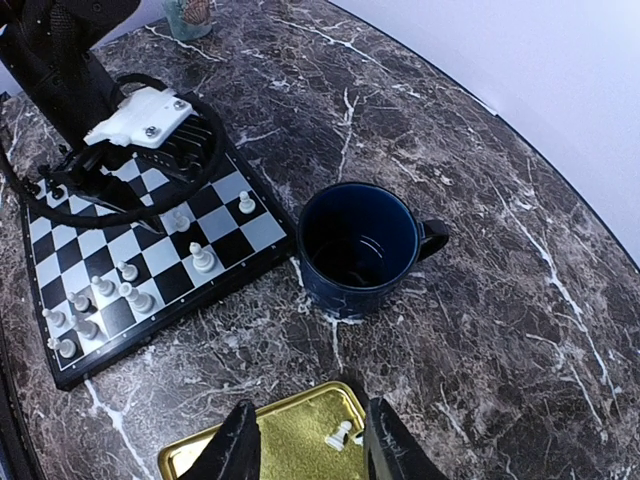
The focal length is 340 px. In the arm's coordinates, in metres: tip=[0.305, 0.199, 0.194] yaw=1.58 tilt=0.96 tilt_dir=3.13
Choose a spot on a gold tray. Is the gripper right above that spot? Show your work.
Gold tray: pixel (294, 424)
Where the gripper would land: (305, 415)
Offset right in the picture ~ -0.008 m
Offset up in the picture ~ -0.008 m
Picture right, in the arm's axes = (cos(yaw), sin(yaw)) = (cos(1.58), sin(1.58)) = (-0.009, 1.000)
Picture up, in the arm's axes = (-sin(yaw), cos(yaw)) = (-1.000, -0.009)
Move = offset right * picture right + offset up * picture up = -0.008 * (-0.009, 1.000) + (-0.008) * (-1.000, -0.009) = (0.008, -0.008) m
New position = tip + move = (0.305, 0.199) + (0.008, -0.008) = (0.313, 0.191) m
Distance to move = sqrt(0.008**2 + (-0.008)**2) = 0.011 m
Lined up (within 0.02 m)? 0.011 < 0.02, so yes
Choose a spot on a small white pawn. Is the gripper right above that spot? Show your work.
Small white pawn: pixel (141, 300)
Where the gripper would land: (305, 415)
Offset right in the picture ~ -0.142 m
Offset up in the picture ~ 0.086 m
Picture right, in the arm's axes = (cos(yaw), sin(yaw)) = (cos(1.58), sin(1.58)) = (-0.009, 1.000)
Picture up, in the arm's axes = (-sin(yaw), cos(yaw)) = (-1.000, -0.009)
Move = offset right * picture right + offset up * picture up = -0.142 * (-0.009, 1.000) + 0.086 * (-1.000, -0.009) = (-0.085, -0.143) m
New position = tip + move = (0.305, 0.199) + (-0.085, -0.143) = (0.220, 0.056) m
Distance to move = sqrt((-0.085)**2 + (-0.143)**2) = 0.166 m
Lined up (within 0.02 m)? 0.166 >= 0.02, so no
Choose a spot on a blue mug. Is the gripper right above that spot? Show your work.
Blue mug: pixel (361, 239)
Where the gripper would land: (305, 415)
Offset right in the picture ~ 0.050 m
Offset up in the picture ~ 0.152 m
Picture right, in the arm's axes = (cos(yaw), sin(yaw)) = (cos(1.58), sin(1.58)) = (-0.009, 1.000)
Picture up, in the arm's axes = (-sin(yaw), cos(yaw)) = (-1.000, -0.009)
Move = offset right * picture right + offset up * picture up = 0.050 * (-0.009, 1.000) + 0.152 * (-1.000, -0.009) = (-0.152, 0.049) m
New position = tip + move = (0.305, 0.199) + (-0.152, 0.049) = (0.153, 0.248) m
Distance to move = sqrt((-0.152)**2 + 0.049**2) = 0.160 m
Lined up (within 0.02 m)? 0.160 >= 0.02, so no
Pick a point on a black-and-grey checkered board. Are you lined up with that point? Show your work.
Black-and-grey checkered board: pixel (247, 244)
Where the gripper would land: (305, 415)
Offset right in the picture ~ -0.054 m
Offset up in the picture ~ 0.148 m
Picture right, in the arm's axes = (cos(yaw), sin(yaw)) = (cos(1.58), sin(1.58)) = (-0.009, 1.000)
Picture up, in the arm's axes = (-sin(yaw), cos(yaw)) = (-1.000, -0.009)
Move = offset right * picture right + offset up * picture up = -0.054 * (-0.009, 1.000) + 0.148 * (-1.000, -0.009) = (-0.148, -0.055) m
New position = tip + move = (0.305, 0.199) + (-0.148, -0.055) = (0.157, 0.144) m
Distance to move = sqrt((-0.148)**2 + (-0.055)**2) = 0.158 m
Lined up (within 0.02 m)? 0.158 >= 0.02, so no
